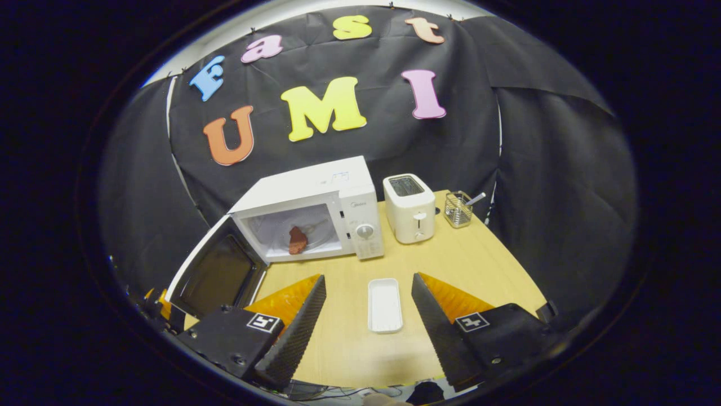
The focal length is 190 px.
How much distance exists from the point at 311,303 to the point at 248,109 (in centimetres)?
96.2

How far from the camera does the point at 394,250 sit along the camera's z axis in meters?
0.552

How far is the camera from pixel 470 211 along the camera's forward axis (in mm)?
565

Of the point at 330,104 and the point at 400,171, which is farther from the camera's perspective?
the point at 400,171

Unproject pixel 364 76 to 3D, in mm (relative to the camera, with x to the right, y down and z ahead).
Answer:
(6, -693, 644)

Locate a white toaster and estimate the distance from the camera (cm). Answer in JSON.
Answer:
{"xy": [409, 207], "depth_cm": 48.8}

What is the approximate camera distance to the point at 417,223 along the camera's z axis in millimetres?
512

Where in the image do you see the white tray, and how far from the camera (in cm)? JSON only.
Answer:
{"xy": [385, 304], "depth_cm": 37.4}

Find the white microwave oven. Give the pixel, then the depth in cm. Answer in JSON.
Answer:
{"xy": [315, 194], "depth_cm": 41.7}

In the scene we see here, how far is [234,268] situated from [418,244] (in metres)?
0.570

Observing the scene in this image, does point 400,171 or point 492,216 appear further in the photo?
point 492,216

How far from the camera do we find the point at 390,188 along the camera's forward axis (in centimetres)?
59.0

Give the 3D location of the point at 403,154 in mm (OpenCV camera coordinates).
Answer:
(195, -292, 844)

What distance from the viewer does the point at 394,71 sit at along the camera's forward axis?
24.81 inches

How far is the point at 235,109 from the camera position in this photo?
1.993 feet

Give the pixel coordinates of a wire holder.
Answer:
[458, 210]

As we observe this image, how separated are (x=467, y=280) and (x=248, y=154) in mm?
1065

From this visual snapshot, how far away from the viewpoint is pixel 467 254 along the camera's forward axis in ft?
1.545

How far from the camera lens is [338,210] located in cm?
45.0

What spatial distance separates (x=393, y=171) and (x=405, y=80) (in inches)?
21.48
